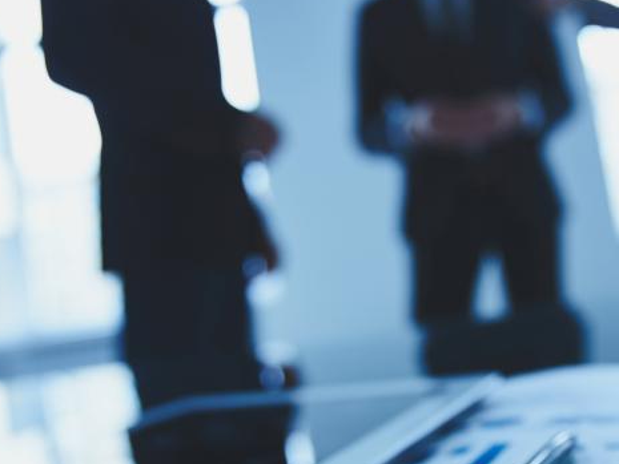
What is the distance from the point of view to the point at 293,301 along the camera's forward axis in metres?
2.74

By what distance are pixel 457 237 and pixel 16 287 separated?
8.71ft

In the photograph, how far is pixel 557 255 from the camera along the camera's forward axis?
4.42 feet

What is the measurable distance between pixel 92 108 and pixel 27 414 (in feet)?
1.86

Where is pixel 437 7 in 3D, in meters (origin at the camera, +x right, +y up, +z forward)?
(0.32, 0.54, 1.56)

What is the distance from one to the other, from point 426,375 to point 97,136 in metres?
0.80

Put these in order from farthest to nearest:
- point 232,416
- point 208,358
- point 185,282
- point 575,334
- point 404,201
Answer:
1. point 404,201
2. point 185,282
3. point 208,358
4. point 575,334
5. point 232,416

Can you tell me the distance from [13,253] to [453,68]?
259cm

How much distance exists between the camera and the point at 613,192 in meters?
2.47

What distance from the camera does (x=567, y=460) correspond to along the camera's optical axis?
0.28 m

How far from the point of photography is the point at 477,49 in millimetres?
1537

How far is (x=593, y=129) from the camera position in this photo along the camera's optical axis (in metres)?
2.47

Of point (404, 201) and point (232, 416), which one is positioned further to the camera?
point (404, 201)

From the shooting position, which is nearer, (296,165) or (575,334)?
(575,334)

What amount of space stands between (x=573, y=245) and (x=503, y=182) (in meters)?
1.30

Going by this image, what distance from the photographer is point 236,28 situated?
290cm

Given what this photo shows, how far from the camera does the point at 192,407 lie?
58 centimetres

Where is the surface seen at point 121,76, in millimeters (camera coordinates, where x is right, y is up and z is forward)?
(-295, 253, 1135)

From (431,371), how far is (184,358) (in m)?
0.52

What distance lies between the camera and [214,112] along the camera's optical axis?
1.18 meters

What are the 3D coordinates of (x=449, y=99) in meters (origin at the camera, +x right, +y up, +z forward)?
(0.32, 0.30, 1.45)

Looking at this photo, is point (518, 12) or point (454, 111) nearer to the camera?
point (454, 111)

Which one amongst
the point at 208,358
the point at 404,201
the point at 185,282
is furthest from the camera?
the point at 404,201
